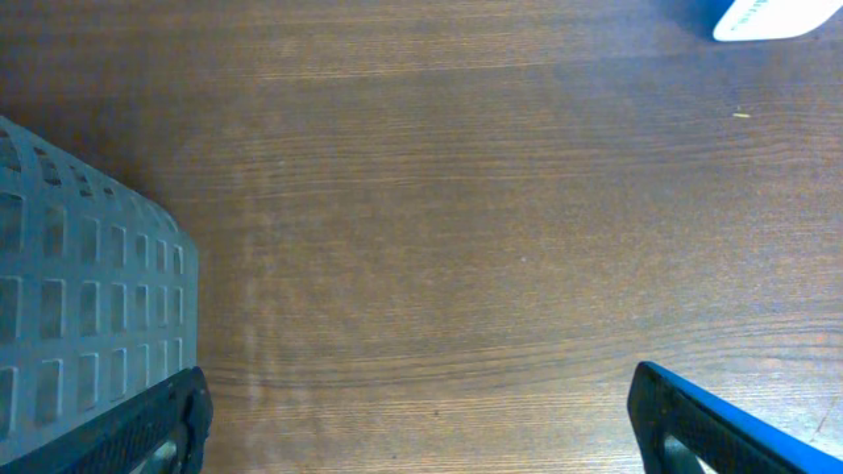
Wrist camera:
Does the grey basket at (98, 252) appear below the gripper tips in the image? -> no
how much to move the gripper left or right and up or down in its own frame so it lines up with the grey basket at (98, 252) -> 0.169 m left, 0.032 m down
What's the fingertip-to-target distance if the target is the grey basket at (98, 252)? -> ~0.212 m
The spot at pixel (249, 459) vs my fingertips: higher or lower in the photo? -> lower
